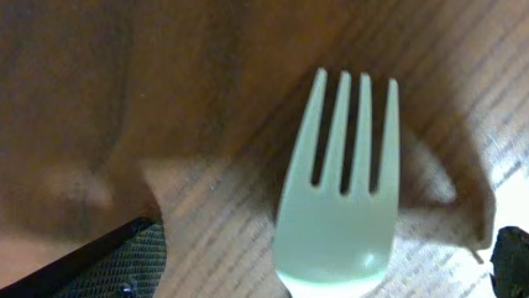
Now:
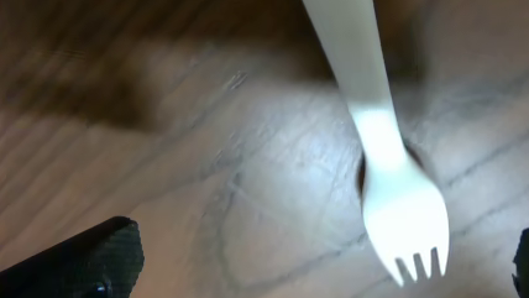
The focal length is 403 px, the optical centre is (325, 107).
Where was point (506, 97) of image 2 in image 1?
out of view
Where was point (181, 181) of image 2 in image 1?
out of view
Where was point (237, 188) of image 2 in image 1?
out of view
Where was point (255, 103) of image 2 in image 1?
out of view
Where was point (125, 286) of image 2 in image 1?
on the gripper
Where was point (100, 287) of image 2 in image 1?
on the gripper
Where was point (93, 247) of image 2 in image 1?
on the gripper
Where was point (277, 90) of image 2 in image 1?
out of view
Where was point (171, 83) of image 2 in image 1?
out of view
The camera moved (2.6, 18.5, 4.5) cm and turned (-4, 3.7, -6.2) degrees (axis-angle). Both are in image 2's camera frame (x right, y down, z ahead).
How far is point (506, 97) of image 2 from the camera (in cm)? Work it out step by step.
Match in image 1: out of view, so can't triangulate
Estimated depth ≈ 12.3 cm
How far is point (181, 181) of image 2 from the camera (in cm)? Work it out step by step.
Match in image 1: out of view, so can't triangulate
Estimated depth ≈ 12.9 cm
